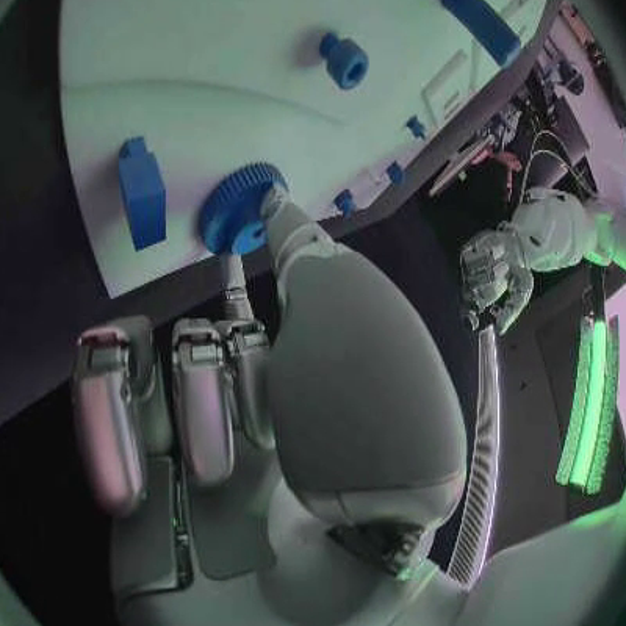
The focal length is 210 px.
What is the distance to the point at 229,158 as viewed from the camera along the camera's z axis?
90 millimetres

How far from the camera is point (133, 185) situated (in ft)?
0.148

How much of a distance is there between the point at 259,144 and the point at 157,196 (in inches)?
2.57

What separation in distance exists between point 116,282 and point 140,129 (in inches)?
3.49

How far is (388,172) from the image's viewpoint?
0.854ft

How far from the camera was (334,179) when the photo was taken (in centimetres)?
18.9

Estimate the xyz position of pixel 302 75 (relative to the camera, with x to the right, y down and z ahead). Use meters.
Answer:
(-0.002, -0.074, 0.063)

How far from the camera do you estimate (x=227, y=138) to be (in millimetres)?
78

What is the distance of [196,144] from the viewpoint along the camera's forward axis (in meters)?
0.069

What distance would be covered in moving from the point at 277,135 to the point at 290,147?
1.7cm

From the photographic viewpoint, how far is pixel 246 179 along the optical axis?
10.4 centimetres

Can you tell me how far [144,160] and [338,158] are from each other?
5.94 inches

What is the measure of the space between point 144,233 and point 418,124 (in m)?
0.241

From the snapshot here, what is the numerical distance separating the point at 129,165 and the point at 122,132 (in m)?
0.010

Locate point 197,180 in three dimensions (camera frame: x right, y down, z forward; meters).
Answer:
(-0.056, -0.053, 0.087)

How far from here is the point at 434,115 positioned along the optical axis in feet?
0.563

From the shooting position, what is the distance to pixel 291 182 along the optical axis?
148 mm

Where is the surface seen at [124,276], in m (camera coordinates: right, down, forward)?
(-0.116, -0.017, 0.097)
